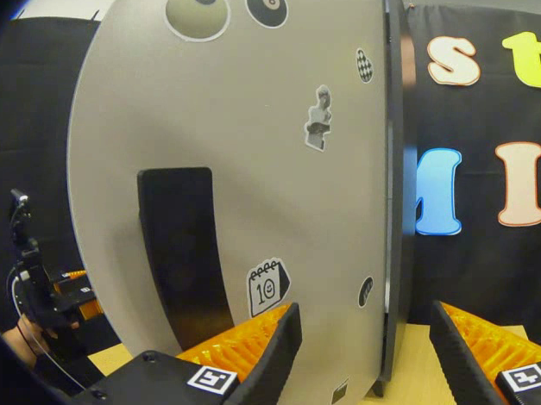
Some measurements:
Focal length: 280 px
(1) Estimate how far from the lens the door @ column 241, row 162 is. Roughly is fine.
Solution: Maybe 167 millimetres.
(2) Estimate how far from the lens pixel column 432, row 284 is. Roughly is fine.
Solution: Maybe 680 millimetres.
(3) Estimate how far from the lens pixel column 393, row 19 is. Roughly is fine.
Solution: Maybe 265 millimetres.
